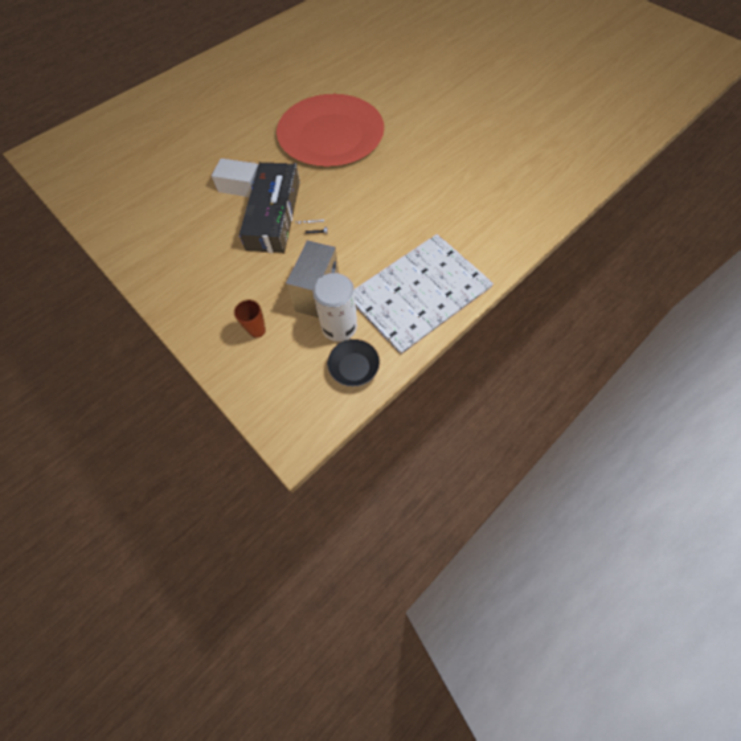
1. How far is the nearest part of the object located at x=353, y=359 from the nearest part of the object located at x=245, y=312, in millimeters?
130 mm
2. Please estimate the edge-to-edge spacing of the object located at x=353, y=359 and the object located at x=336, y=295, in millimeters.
9 mm
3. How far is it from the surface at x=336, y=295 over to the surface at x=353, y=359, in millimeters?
132 mm
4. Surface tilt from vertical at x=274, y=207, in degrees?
90 degrees
